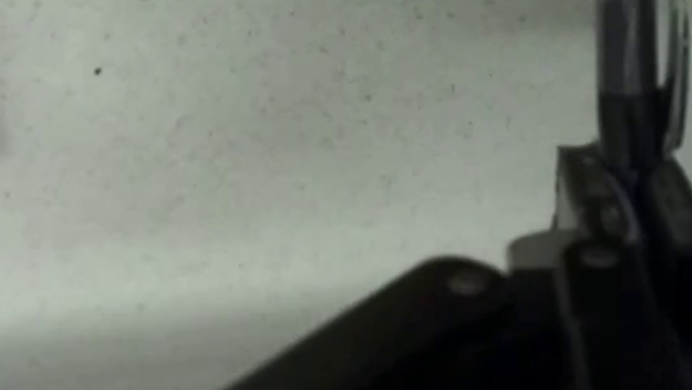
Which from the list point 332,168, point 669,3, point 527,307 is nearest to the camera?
point 527,307

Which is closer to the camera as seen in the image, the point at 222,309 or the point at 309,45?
the point at 309,45

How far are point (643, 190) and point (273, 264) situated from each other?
272 millimetres

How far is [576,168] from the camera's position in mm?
158

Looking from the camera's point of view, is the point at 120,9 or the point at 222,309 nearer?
the point at 120,9

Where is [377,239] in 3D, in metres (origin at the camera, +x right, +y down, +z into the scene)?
(0.014, 0.019, 0.406)

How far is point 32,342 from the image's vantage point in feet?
1.441

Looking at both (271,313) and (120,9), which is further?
(271,313)

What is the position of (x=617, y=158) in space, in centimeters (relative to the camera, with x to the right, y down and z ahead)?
(4.6, -0.6, 15.8)

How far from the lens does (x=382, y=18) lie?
313 mm

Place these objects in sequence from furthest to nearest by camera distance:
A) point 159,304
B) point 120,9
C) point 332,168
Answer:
1. point 159,304
2. point 332,168
3. point 120,9

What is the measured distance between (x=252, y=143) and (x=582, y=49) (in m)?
0.126

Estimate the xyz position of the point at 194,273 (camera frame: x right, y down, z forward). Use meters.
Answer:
(-0.063, 0.032, 0.412)

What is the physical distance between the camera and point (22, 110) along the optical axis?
1.087 feet

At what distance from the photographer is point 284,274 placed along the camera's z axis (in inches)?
16.49

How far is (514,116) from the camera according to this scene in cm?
35.6

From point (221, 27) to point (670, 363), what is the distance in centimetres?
23.7

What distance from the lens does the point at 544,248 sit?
0.141 metres

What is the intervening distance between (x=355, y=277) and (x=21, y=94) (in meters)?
0.166

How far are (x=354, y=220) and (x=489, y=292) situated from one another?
276 mm

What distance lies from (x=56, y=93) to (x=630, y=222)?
0.776 ft

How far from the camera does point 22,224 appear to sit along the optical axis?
1.237 feet

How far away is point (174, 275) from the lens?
411mm
